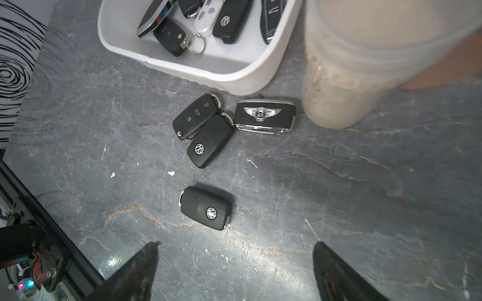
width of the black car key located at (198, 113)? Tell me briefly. Just about 1.3 inches.
